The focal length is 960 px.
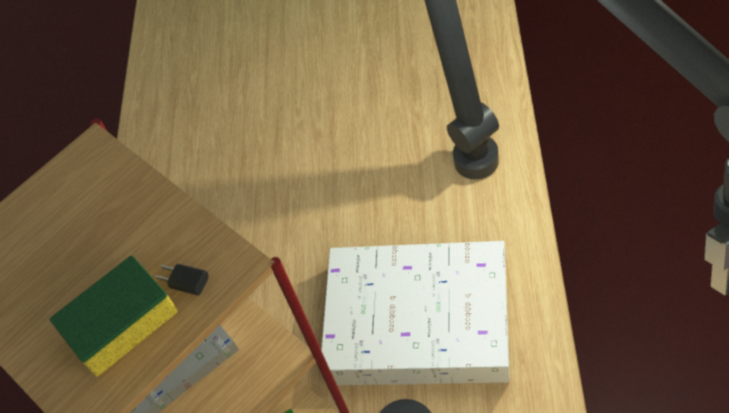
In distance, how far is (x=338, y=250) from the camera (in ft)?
4.80

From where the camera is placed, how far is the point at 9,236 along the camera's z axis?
3.491 feet

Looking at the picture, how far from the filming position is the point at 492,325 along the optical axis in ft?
4.44

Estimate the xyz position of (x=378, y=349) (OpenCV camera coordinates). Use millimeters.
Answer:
(20, 203, 1360)

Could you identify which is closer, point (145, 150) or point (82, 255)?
point (82, 255)

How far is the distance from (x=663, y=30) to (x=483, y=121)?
489 mm

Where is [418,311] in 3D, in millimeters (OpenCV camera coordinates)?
(78, 151, 1384)

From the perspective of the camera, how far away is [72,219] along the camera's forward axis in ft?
3.49

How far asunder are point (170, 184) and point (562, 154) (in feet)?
5.63

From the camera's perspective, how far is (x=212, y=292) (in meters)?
0.98

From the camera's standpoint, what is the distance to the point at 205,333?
3.150ft

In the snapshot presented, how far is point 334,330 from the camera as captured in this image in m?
1.39

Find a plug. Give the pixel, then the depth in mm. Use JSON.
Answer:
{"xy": [186, 279], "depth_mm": 976}

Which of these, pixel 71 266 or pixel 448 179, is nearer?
pixel 71 266

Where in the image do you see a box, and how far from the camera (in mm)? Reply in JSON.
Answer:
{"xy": [417, 314], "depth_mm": 1381}

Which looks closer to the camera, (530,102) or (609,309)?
(530,102)

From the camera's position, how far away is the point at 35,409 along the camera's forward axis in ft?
7.97

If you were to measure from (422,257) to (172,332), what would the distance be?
1.806ft

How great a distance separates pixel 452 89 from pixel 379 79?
31.5 centimetres

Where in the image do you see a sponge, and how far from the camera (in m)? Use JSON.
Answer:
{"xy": [113, 315], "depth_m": 0.937}
